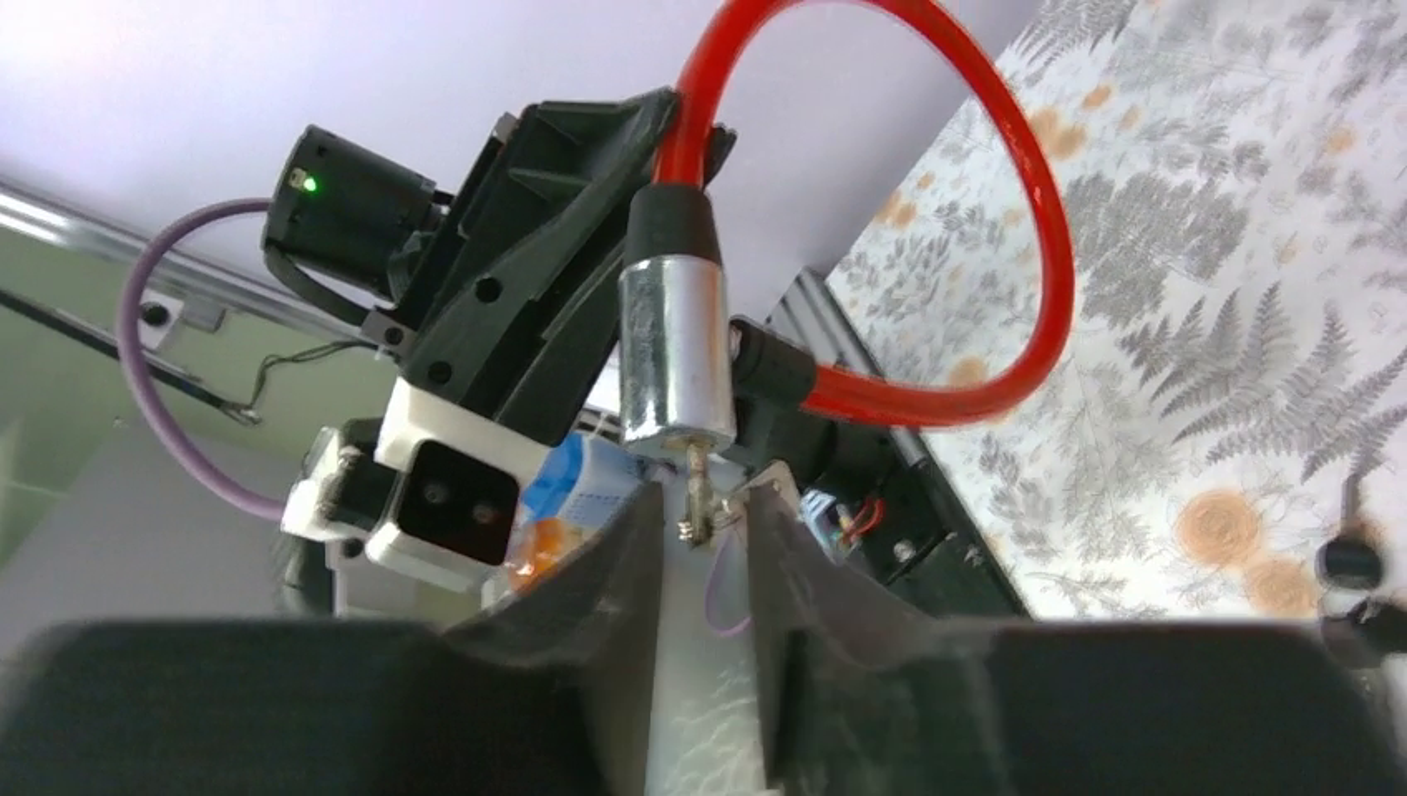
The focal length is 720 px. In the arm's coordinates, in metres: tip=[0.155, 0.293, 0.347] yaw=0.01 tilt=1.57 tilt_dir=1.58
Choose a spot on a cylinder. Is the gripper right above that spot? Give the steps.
Cylinder: at (676, 364)
Spot straight below the gripper: (1384, 746)
Offset right in the image: about 0.017 m, after correcting for the viewing angle (in raw pixels, the point is left of the landing spot)
Offset up in the image: about 0.014 m
Image right, in the arm's axes = (cos(yaw), sin(yaw)) = (cos(0.01), sin(0.01)) = (1.000, 0.010)
Image up, in the arm's axes = (-sin(yaw), cos(yaw)) = (-0.010, 1.000)
Move = offset right * image right + offset up * image up = 0.017 * (1.000, 0.010) + 0.014 * (-0.010, 1.000) = (0.017, 0.014) m
Target = tip + move = (0.155, 0.293) + (0.017, 0.014) = (0.172, 0.307) m
Distance to move = sqrt(0.017^2 + 0.014^2) = 0.022 m
Lined up (within 0.02 m)? 0.022 >= 0.02, so no
